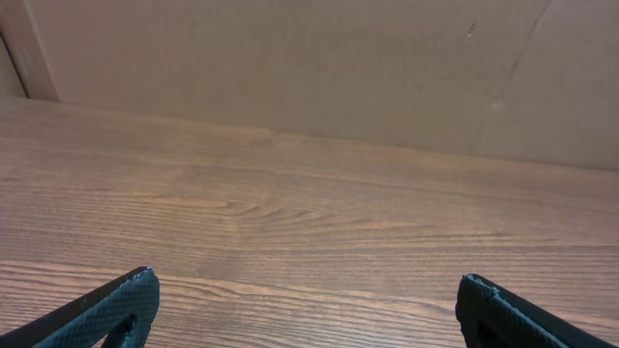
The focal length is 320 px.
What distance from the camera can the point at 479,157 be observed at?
63.8cm

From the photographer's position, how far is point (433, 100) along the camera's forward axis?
1.901ft

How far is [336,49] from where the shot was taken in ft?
1.742

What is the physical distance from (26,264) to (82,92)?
0.417 metres

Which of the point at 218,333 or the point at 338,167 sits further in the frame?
the point at 338,167

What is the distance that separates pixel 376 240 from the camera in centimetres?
37.5

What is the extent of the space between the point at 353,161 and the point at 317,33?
222mm

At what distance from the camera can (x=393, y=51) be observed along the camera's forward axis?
531 millimetres

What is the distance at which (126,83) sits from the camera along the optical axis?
57.0 cm

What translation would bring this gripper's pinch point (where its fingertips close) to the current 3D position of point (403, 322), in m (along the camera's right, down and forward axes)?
(0.085, 0.100, 0.187)

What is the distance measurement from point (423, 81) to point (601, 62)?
30.6 cm

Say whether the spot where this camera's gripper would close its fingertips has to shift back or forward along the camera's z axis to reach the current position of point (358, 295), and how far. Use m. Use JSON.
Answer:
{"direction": "forward", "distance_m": 0.207}

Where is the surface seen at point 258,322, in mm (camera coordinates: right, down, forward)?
(-44, 124, 264)

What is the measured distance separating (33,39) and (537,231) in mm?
854

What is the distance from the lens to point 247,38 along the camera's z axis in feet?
1.711

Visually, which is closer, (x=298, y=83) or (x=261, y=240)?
(x=261, y=240)

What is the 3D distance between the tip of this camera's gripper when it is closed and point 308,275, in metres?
0.229

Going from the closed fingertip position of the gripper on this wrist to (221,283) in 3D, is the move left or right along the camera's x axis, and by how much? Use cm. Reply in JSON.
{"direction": "left", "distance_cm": 8.3}

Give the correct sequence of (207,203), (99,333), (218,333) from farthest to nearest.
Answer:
1. (207,203)
2. (218,333)
3. (99,333)

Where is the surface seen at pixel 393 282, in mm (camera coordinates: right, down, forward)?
(85, 111, 322)

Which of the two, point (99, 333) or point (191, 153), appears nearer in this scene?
point (99, 333)

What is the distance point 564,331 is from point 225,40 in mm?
563

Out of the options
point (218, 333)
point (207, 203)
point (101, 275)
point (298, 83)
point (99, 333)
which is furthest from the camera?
point (298, 83)

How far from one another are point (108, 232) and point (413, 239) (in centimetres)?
34.5

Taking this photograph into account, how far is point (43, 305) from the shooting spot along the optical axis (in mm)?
251

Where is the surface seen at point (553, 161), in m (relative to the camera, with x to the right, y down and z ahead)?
(0.514, -0.028, 0.657)

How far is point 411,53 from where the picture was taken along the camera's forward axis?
0.533 metres
